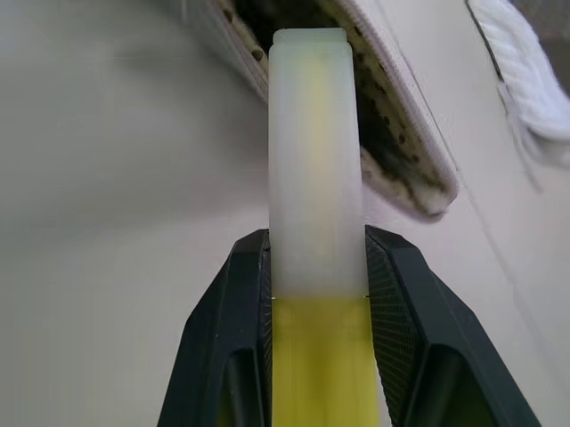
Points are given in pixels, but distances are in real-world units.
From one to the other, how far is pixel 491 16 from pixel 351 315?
39.2cm

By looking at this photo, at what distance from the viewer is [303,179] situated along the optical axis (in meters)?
0.090

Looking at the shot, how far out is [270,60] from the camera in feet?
0.334

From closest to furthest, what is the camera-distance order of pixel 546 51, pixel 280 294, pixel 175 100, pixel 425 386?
pixel 425 386
pixel 280 294
pixel 175 100
pixel 546 51

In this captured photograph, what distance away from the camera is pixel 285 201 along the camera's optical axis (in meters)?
0.090

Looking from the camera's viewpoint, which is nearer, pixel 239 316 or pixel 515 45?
pixel 239 316

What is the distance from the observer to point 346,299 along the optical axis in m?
0.084

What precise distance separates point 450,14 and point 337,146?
342 millimetres

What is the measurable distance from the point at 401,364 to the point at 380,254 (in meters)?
0.022

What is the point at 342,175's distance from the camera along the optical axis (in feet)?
0.299

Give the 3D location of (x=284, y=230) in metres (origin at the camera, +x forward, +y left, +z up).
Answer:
(0.087, -0.001, -0.004)

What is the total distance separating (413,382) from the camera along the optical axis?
0.061 metres

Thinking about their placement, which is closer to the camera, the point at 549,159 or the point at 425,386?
the point at 425,386

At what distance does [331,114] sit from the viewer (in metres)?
0.094

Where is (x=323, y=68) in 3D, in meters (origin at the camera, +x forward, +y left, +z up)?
(0.097, -0.012, 0.040)

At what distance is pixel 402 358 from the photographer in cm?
6.4

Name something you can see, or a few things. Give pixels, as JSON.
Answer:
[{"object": "flat grey grid-lined fabric pouch", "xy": [391, 134]}]
